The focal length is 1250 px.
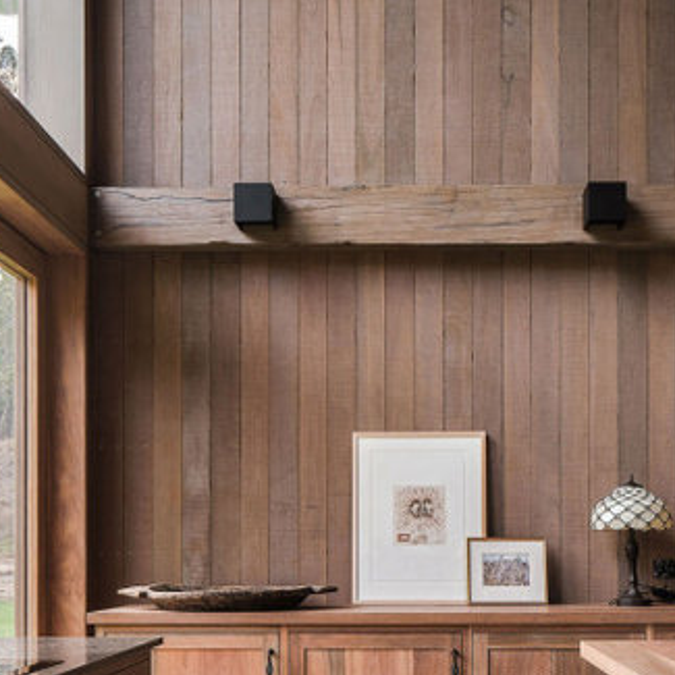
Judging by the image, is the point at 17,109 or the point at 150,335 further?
the point at 150,335

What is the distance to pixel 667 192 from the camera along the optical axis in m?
4.26

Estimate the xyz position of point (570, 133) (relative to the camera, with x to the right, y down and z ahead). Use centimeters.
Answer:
(83, -73, 442)

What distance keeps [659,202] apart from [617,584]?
1343 mm

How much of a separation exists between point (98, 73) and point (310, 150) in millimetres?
809

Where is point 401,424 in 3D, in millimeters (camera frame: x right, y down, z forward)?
(231, 309, 4431)

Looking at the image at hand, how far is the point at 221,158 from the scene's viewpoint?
4507 mm

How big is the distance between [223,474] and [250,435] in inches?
6.6

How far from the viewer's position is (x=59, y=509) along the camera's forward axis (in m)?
4.38

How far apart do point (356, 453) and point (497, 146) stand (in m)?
1.21

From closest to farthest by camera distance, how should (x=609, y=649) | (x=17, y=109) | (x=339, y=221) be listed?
(x=609, y=649), (x=17, y=109), (x=339, y=221)

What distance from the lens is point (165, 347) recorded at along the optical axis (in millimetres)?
4499

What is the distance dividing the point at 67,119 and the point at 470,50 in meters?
1.43

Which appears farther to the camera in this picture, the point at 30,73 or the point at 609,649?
the point at 30,73

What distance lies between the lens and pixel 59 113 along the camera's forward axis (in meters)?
4.38

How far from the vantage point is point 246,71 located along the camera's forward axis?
4.53m

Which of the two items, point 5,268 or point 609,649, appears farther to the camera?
point 5,268

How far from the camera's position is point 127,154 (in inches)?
178

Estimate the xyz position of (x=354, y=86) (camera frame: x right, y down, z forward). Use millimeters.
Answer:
(62, -902, 4484)

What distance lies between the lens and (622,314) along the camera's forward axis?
4.39 m

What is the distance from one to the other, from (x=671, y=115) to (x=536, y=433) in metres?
1.24

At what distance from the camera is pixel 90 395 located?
4441mm

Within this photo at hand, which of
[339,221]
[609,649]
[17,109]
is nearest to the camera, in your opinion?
[609,649]
